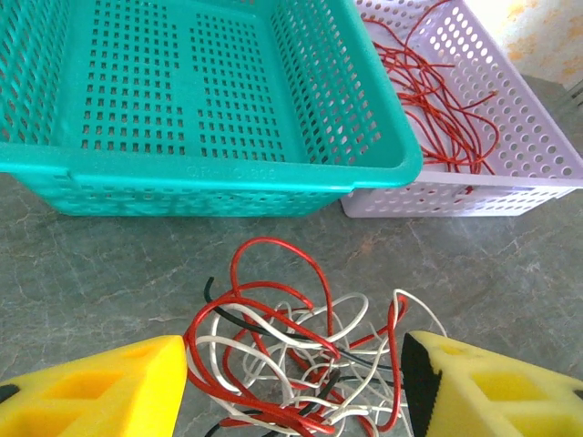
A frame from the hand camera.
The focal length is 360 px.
To centre the white basket located at (537,167) by trimming the frame, which side should I trim, right or left? left
To lose sight of the white basket located at (537,167) as quickly as possible by panning, which way should the camera go, right or left? left
